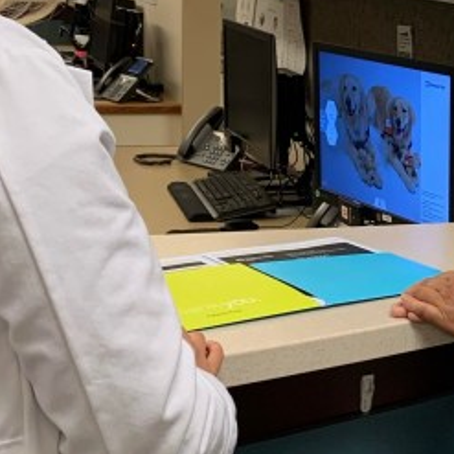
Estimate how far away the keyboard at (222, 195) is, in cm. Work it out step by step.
Edge pixels: (175, 204), (273, 191)
Physical span across the line of sight ≈ 22.9 cm
Span in the image = √((273 − 175)² + (204 − 191)²) = 99 px
Focal length ≈ 1320 px
Distance from the camera = focal length × physical span ÷ span in the image = 1320 × 22.9 ÷ 99 = 305.3 cm
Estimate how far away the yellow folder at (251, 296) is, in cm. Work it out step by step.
Edge pixels: (179, 318), (316, 299)
Physical span across the line of sight ≈ 13.8 cm
Span in the image = √((316 − 179)² + (318 − 299)²) = 138 px
Distance from the camera = focal length × physical span ÷ span in the image = 1320 × 13.8 ÷ 138 = 132.0 cm
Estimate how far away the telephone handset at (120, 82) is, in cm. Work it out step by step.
Edge pixels: (143, 56), (106, 101)
Physical span across the line of sight ≈ 21.2 cm
Span in the image = √((143 − 106)² + (101 − 56)²) = 58 px
Distance from the camera = focal length × physical span ÷ span in the image = 1320 × 21.2 ÷ 58 = 482.5 cm
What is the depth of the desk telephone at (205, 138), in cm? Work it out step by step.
Edge pixels: (216, 105), (216, 171)
Physical span across the line of sight ≈ 18.8 cm
Span in the image = 171 − 105 = 66 px
Distance from the camera = focal length × physical span ÷ span in the image = 1320 × 18.8 ÷ 66 = 376.0 cm
